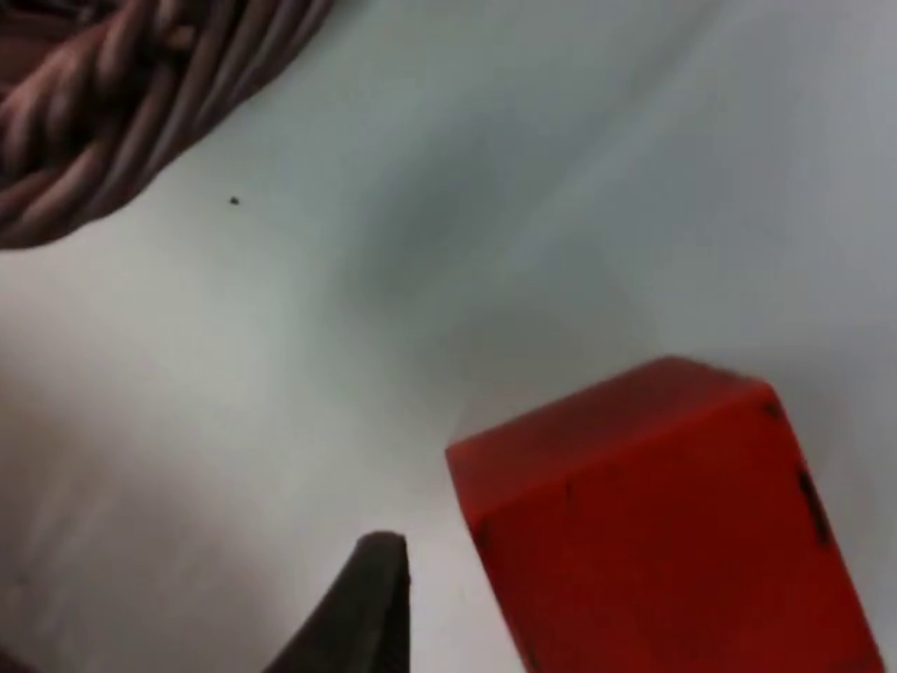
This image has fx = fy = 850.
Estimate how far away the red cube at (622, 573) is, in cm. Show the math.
Actual size ≈ 5.0 cm
Edges: (505, 619), (817, 497)
Apparent size = √((817 − 505)² + (619 − 497)²) = 335 px
Depth = focal length × actual size ÷ apparent size = 850 × 5.0 ÷ 335 = 12.7 cm
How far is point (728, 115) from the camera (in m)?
0.17
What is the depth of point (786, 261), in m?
0.18
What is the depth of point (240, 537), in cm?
17.3
